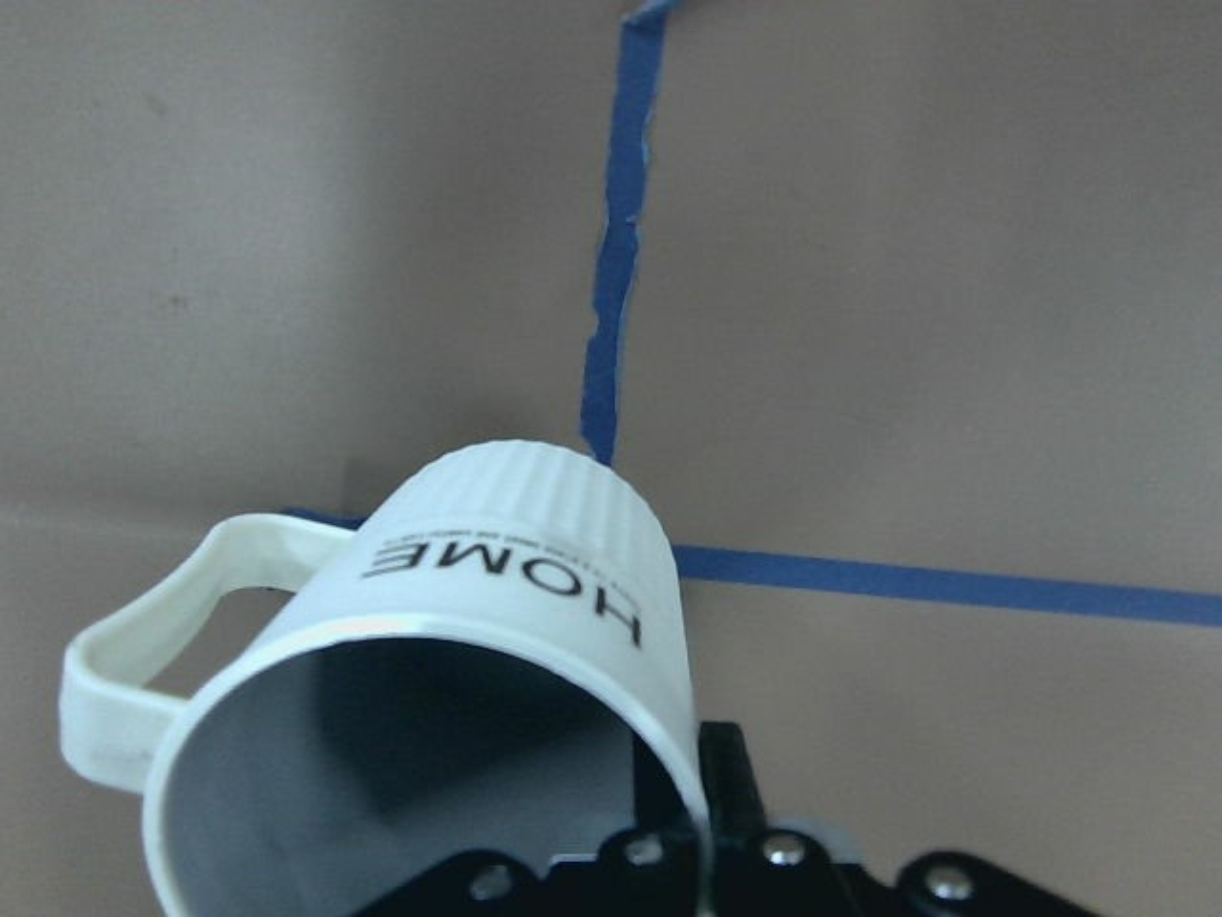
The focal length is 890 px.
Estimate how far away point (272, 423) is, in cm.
23.0
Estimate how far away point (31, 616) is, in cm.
25.0
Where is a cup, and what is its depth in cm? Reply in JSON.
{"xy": [464, 682], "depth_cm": 21.8}
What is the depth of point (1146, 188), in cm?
20.9
